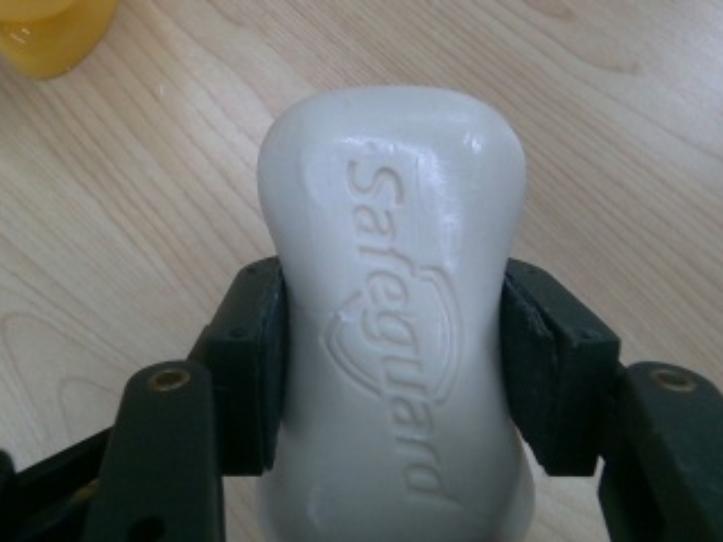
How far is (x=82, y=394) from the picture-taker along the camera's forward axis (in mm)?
150

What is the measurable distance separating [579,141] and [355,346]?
0.147 m

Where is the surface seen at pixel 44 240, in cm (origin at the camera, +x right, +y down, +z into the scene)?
(-10.7, -1.0, 16.1)

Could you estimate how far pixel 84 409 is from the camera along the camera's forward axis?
149mm

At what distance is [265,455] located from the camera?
0.233ft

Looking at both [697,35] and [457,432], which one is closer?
[457,432]

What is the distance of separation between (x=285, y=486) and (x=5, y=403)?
0.413ft

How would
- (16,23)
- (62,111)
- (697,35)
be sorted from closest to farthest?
(16,23) < (62,111) < (697,35)

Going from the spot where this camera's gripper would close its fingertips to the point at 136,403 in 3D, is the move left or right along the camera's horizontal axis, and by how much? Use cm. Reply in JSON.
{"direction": "left", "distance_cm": 3.4}

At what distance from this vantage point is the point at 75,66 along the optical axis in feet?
0.577

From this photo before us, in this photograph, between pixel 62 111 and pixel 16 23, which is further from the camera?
pixel 62 111

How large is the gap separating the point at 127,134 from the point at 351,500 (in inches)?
6.07

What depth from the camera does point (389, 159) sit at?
0.069m

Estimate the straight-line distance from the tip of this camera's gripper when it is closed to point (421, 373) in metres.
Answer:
0.044

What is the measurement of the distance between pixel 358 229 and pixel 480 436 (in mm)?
35

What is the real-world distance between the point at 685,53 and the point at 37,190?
0.243 metres

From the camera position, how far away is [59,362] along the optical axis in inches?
5.99

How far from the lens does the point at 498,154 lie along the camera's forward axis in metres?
0.074

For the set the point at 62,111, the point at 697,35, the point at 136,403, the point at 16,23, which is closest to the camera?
the point at 136,403

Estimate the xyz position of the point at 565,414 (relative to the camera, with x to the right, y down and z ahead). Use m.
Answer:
(0.029, 0.020, 0.070)

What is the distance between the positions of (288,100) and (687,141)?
14.6 centimetres

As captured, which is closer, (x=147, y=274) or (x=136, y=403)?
(x=136, y=403)

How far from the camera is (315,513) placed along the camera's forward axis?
2.70 inches

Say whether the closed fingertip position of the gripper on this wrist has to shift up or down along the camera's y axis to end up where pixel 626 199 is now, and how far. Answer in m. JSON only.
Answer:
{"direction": "up", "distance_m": 0.034}

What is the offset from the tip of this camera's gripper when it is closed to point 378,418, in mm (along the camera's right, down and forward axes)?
(-4, 12, -44)

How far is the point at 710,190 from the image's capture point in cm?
17.7

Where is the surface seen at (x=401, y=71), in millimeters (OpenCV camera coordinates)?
(15, -74, 182)
